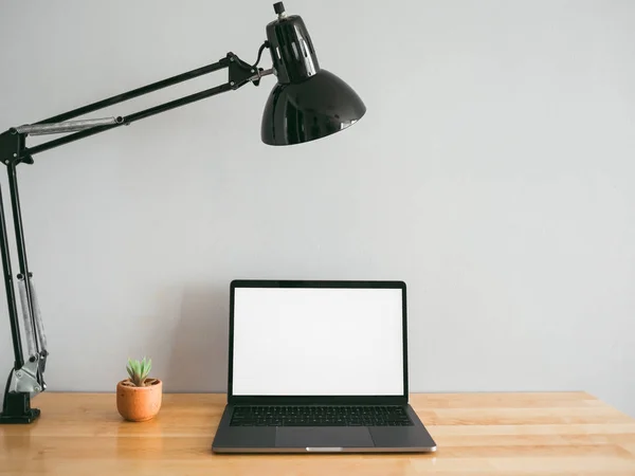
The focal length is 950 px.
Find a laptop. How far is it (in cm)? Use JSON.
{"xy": [318, 369], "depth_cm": 160.2}
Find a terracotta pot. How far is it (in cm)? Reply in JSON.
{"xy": [139, 400], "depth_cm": 150.7}
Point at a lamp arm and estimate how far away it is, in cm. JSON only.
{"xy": [108, 124], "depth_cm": 145.9}
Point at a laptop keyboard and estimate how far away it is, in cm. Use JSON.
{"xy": [321, 416], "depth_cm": 153.5}
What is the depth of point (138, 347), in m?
1.682
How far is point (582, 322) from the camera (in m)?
1.725
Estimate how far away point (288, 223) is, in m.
1.685
